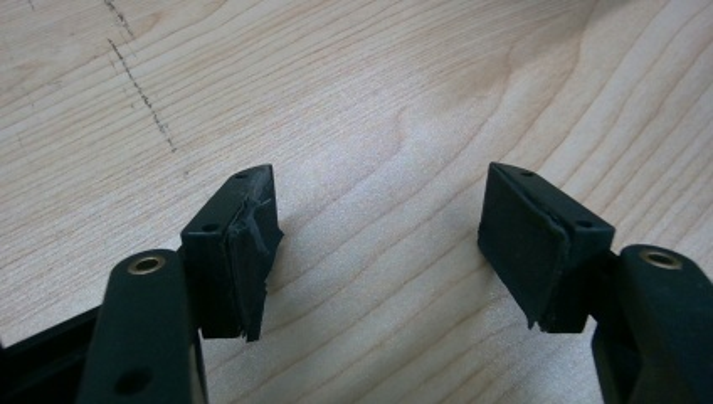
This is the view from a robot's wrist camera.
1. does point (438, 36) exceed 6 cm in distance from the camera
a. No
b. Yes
b. Yes
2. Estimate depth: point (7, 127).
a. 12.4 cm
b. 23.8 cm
a. 12.4 cm
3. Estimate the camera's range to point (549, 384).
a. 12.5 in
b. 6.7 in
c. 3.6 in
c. 3.6 in
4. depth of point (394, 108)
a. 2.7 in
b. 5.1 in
b. 5.1 in
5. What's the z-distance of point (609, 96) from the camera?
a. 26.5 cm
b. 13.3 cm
b. 13.3 cm
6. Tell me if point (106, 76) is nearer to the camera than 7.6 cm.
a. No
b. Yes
a. No
